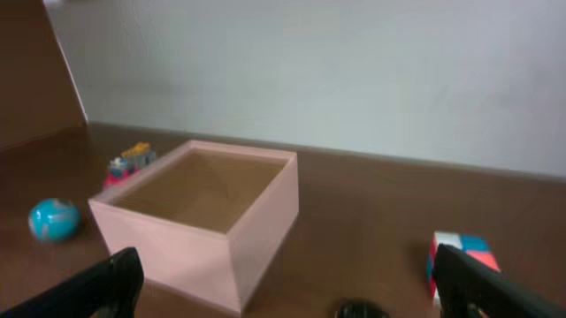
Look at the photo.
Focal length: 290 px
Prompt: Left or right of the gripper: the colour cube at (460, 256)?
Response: I'm going with right.

